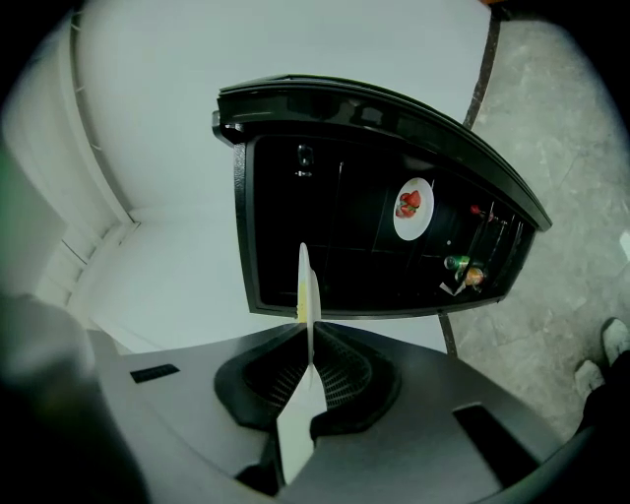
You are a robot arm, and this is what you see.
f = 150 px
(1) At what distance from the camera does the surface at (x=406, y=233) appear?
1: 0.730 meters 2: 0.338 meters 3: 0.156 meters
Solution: 2
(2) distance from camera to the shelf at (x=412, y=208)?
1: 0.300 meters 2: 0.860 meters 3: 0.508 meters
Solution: 1
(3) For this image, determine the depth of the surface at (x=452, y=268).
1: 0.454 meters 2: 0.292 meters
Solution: 1
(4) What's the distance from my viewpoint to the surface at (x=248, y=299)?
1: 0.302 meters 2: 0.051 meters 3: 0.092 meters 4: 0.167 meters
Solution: 1
